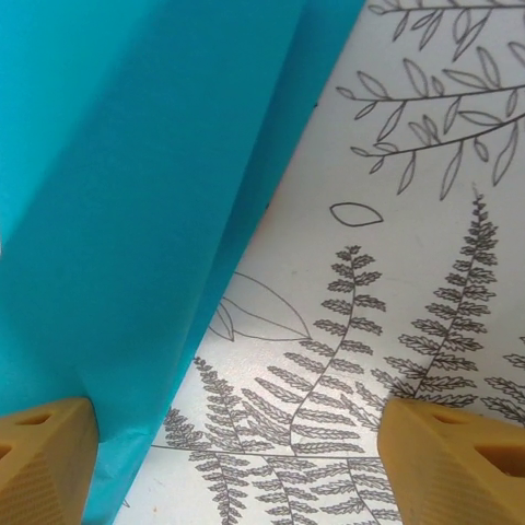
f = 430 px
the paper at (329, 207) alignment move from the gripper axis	1.6 cm right and 4.6 cm up
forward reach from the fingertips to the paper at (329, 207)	0.8 cm
